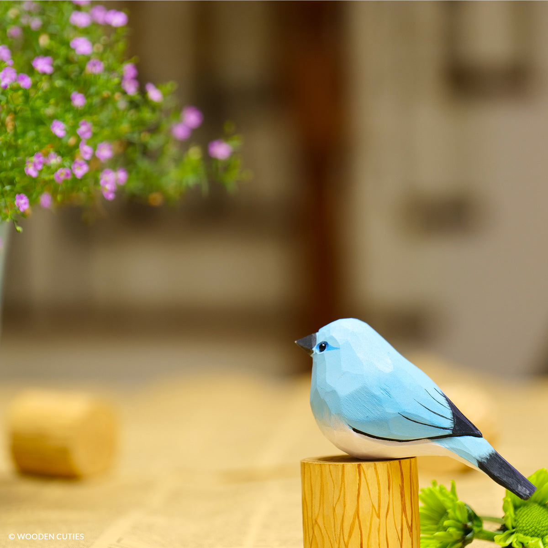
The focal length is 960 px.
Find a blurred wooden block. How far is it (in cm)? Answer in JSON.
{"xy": [62, 433], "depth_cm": 54.0}
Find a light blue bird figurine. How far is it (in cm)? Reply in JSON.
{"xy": [391, 405], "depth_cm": 34.5}
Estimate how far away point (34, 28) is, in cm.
46.2
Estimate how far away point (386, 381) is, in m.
0.349
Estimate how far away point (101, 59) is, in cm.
44.7
